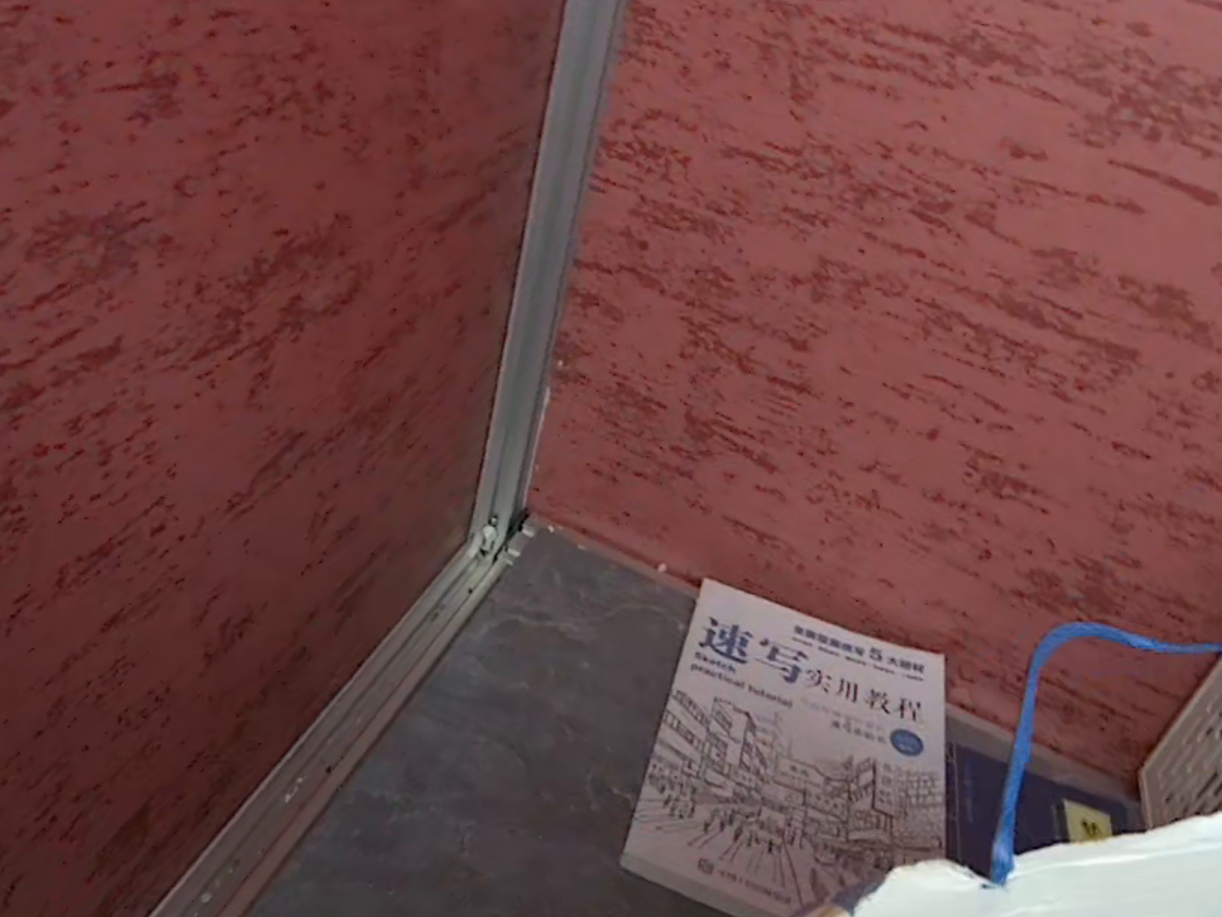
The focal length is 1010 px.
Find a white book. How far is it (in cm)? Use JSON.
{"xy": [788, 803], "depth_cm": 63.9}
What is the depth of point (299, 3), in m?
0.395
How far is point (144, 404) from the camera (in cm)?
39.3
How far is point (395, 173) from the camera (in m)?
0.513
